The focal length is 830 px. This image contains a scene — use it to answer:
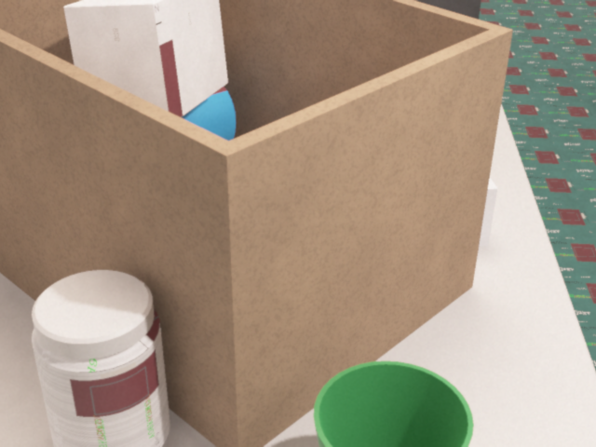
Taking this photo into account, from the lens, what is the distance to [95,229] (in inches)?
21.19

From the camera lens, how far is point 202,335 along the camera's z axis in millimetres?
493

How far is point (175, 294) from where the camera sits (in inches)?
19.57

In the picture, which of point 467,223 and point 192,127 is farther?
point 467,223

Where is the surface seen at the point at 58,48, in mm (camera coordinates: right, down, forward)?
(-211, -154, 742)

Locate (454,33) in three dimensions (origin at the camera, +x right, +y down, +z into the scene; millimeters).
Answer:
(111, -135, 585)

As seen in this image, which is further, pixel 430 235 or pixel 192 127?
pixel 430 235

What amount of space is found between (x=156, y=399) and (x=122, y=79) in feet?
0.73

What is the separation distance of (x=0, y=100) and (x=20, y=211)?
3.54 inches

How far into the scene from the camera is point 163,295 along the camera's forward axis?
50.8 cm

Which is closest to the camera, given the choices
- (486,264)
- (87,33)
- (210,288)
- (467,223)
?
(210,288)

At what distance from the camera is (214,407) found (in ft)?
1.70

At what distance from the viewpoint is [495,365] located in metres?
0.60

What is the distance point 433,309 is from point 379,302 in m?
0.09

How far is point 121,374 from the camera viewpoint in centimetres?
47.5

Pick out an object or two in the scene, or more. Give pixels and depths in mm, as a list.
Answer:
- box [152, 47]: 567 mm
- jar [101, 361]: 468 mm

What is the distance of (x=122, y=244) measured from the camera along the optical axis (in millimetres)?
520

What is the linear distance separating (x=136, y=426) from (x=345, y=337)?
0.15m
